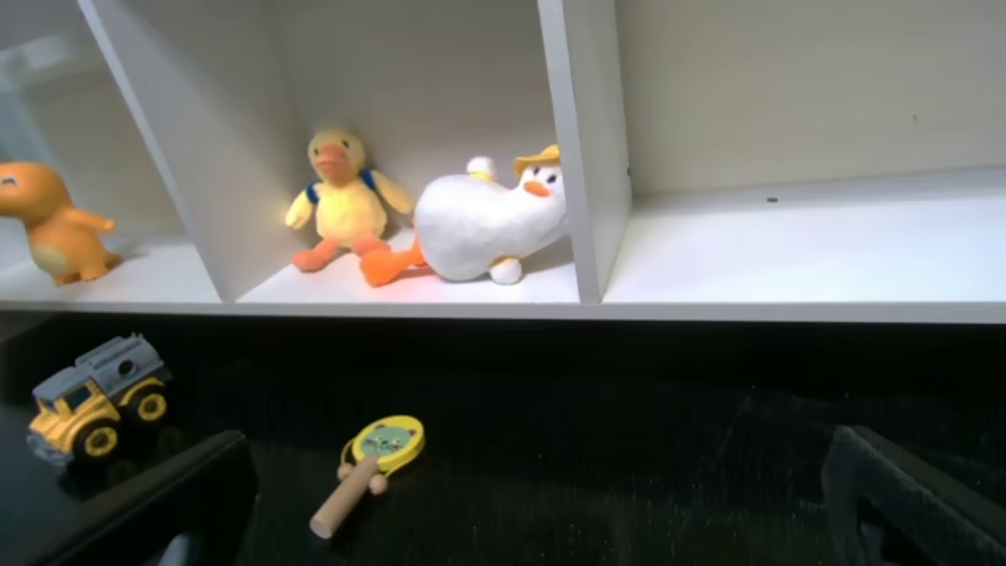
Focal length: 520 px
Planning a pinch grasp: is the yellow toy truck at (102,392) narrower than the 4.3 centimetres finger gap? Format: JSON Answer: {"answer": false}
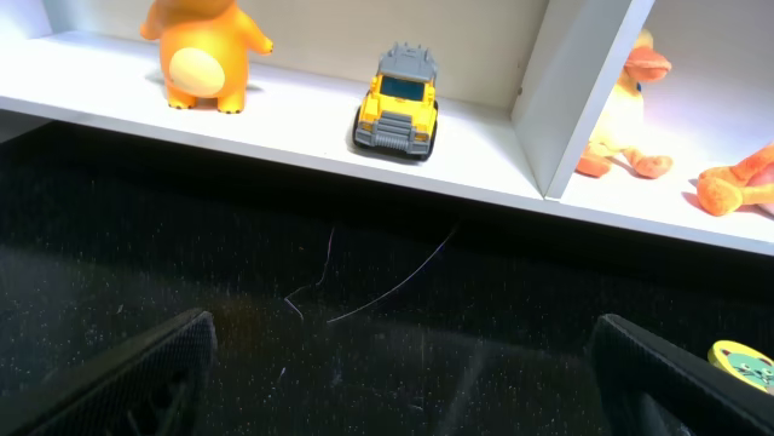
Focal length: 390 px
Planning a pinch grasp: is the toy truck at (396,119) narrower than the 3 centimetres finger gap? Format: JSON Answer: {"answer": false}
